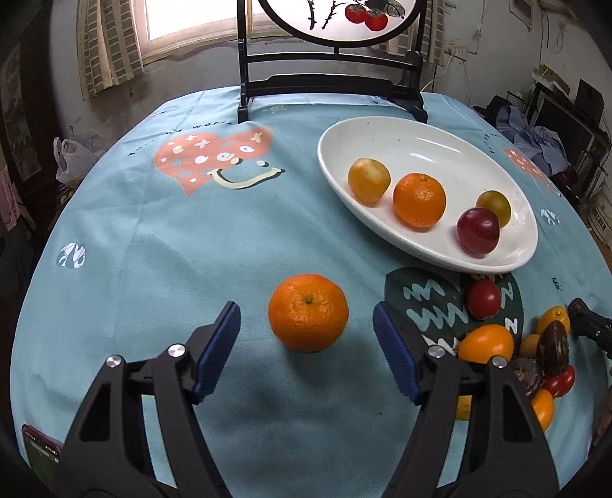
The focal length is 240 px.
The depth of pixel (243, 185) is 0.219 metres.
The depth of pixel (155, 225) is 0.182 metres.
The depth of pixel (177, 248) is 0.169 metres.
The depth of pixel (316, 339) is 0.114 metres.
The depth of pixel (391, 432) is 0.094 metres.
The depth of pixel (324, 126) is 0.312 metres.
